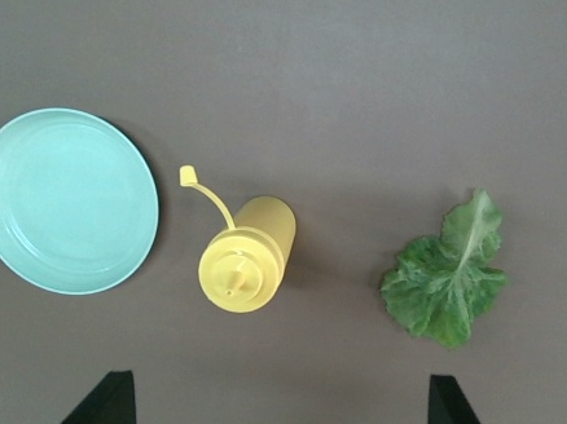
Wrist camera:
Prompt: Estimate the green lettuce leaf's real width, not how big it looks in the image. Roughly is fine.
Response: ~14 cm

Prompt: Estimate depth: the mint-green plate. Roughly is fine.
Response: ~53 cm

